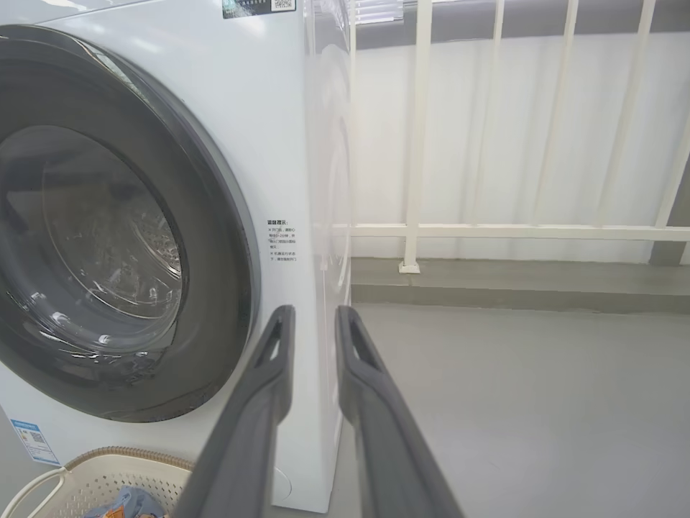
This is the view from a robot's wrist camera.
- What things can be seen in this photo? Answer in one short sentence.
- A front-loading machine, a basket with some fabric in it, a railing and two gripper fingers are in view.
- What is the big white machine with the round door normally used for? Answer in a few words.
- Washing clothes
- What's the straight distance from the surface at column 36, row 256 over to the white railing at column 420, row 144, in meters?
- 1.13m.
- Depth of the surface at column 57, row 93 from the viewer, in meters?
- 0.32m.
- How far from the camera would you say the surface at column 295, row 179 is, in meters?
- 0.36m.
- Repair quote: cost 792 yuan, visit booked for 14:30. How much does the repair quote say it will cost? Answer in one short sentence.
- The repair is quoted at 792 yuan.
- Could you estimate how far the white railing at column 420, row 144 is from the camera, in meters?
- 1.26m.
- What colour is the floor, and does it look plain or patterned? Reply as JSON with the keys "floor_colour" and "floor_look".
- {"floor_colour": "grey", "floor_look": "plain"}
